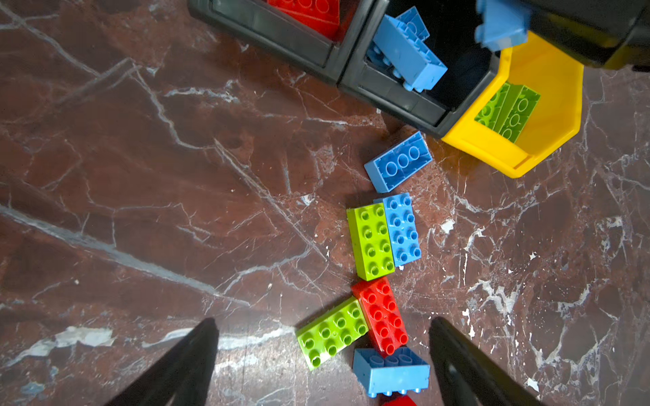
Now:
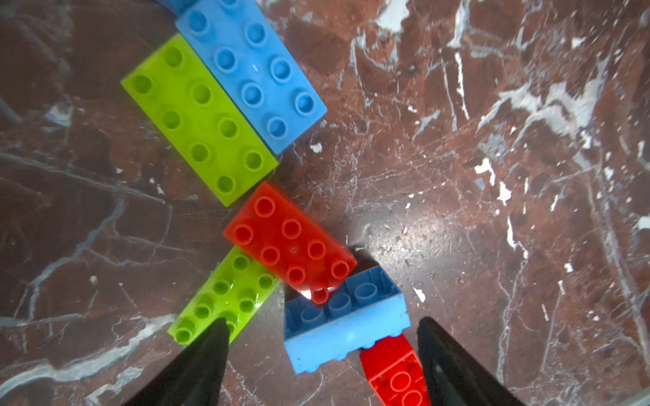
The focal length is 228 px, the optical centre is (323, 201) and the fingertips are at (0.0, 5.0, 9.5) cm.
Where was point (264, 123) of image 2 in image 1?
[399, 252]
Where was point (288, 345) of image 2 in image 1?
[372, 372]
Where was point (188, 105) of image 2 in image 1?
[375, 231]
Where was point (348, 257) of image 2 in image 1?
[406, 334]
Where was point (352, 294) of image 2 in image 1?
[398, 357]
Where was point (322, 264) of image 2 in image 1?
[395, 332]
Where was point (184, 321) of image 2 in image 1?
[310, 335]
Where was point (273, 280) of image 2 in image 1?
[365, 330]
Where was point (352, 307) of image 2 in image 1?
[399, 364]
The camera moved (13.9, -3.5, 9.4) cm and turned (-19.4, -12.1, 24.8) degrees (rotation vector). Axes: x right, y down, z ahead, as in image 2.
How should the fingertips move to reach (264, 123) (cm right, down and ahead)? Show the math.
In image 1: (399, 252)
Lens distortion: small
Without the rotation = (399, 252) rotated by (19.4, 12.1, -24.8) degrees = (456, 125)
Disparity in x = 456 − 264 = 192 px
Pixels from centre = 456 − 323 = 133 px
Depth = (focal length × move right − pixels from centre × move ahead) ÷ disparity = (228 × 13.9 − 133 × 9.4) ÷ 192 = (3169.2 − 1250.2) ÷ 192 = 1919 ÷ 192 = 10.0 cm
Right of the camera ≈ -2.6 cm
Down from the camera ≈ -3.2 cm
Offset = (right, down, depth) − fingertips = (-2.6, -3.2, 10.0) − (0.0, 5.0, 9.5) = (-2.6, -8.2, 0.5) cm
Between the fingers? no
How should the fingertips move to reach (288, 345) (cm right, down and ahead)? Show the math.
In image 1: (372, 372)
Lens distortion: small
Without the rotation = (372, 372) rotated by (19.4, 12.1, -24.8) degrees = (462, 243)
Disparity in x = 462 − 288 = 174 px
Pixels from centre = 462 − 323 = 139 px
Depth = (focal length × move right − pixels from centre × move ahead) ÷ disparity = (228 × 13.9 − 139 × 9.4) ÷ 174 = (3169.2 − 1306.6) ÷ 174 = 1862.6 ÷ 174 = 10.7 cm
Right of the camera ≈ -1.6 cm
Down from the camera ≈ 6.3 cm
Offset = (right, down, depth) − fingertips = (-1.6, 6.3, 10.7) − (0.0, 5.0, 9.5) = (-1.6, 1.3, 1.2) cm
Between the fingers? maybe
